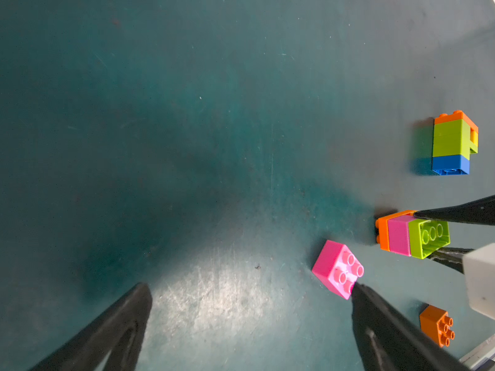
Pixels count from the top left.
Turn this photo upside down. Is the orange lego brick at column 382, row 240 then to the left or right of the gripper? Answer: Left
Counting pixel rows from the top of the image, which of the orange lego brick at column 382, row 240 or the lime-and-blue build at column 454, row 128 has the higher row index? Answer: The orange lego brick
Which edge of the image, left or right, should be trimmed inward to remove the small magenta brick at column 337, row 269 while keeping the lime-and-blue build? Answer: Left
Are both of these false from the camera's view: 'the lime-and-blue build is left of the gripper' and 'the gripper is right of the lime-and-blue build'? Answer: Yes
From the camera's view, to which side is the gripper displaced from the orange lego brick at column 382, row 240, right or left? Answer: Left
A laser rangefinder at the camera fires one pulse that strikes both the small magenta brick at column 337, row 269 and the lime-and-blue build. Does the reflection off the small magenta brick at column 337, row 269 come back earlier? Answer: Yes
